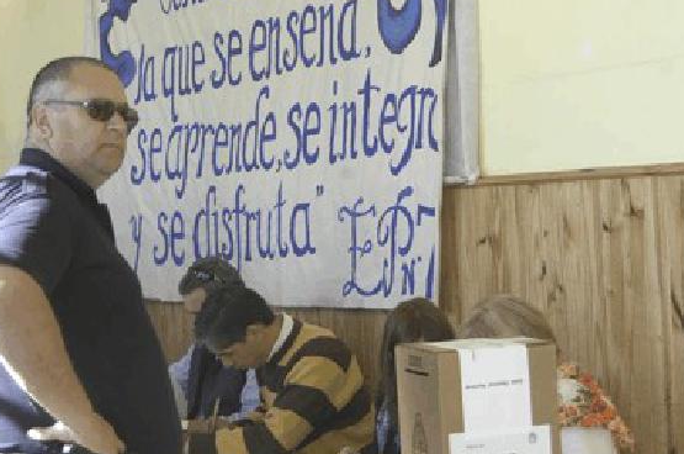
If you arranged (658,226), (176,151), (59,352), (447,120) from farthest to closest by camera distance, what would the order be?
(176,151), (447,120), (658,226), (59,352)

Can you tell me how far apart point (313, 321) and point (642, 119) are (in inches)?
70.0

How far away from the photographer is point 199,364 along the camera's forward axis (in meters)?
5.68

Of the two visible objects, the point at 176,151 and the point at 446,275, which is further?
the point at 176,151

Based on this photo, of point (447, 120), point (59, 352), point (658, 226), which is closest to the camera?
point (59, 352)

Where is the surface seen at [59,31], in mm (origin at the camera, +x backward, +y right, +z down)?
(-7654, -1392, -964)

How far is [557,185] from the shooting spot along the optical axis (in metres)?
4.61

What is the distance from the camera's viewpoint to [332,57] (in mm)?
5592

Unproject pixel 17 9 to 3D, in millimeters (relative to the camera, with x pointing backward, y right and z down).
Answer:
(-7965, -1664, -1117)

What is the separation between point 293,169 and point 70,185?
8.59 feet

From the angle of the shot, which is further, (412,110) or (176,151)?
(176,151)

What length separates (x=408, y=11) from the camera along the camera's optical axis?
17.1 feet

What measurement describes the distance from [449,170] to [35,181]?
2.19m

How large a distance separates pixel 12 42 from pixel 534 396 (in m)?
5.30

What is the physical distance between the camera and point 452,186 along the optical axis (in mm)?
5057

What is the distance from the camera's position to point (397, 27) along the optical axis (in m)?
5.26

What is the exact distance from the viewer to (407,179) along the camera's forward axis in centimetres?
519

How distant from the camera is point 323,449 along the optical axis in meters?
4.92

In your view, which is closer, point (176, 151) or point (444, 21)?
point (444, 21)

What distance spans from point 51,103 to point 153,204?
348cm

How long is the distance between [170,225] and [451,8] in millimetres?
2070

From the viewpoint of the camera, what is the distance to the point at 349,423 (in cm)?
497

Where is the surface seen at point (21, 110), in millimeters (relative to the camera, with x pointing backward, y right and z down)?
(-7983, -1651, -600)
